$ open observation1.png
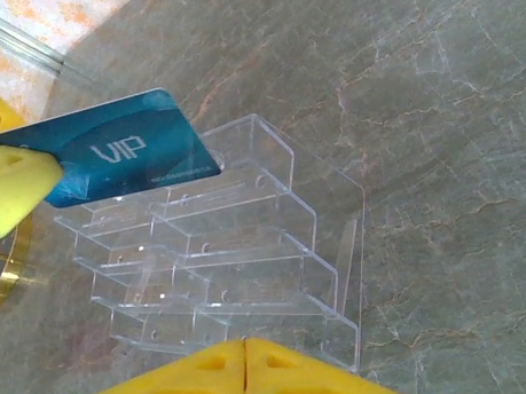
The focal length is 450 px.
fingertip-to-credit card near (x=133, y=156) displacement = Left: 1.8 inches, then up: 0.3 inches, then forward: 3.8 inches.
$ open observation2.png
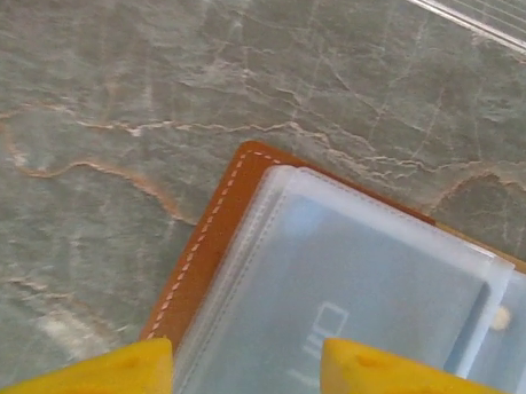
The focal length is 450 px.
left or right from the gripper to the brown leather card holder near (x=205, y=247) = Left.
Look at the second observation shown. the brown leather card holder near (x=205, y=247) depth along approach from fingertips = 1.6 inches.
